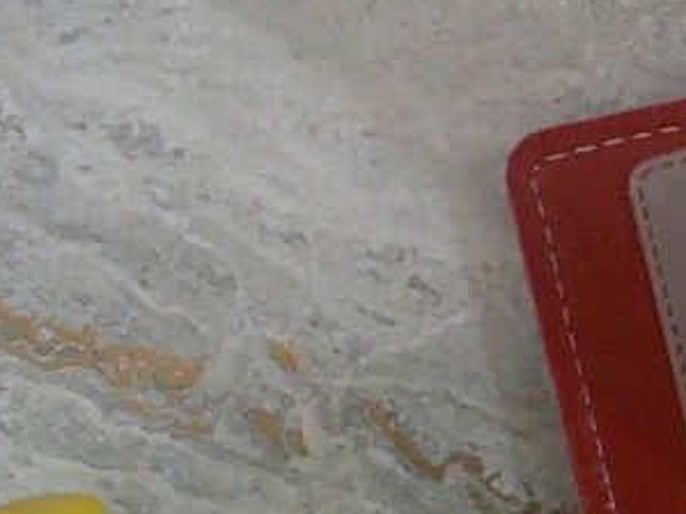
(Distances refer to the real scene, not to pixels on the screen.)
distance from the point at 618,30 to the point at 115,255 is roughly 68 mm
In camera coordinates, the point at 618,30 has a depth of 99 mm.
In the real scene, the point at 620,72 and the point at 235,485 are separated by 69 mm, point to point.
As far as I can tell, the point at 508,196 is 102 mm from the camera.
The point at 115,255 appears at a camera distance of 119 mm.
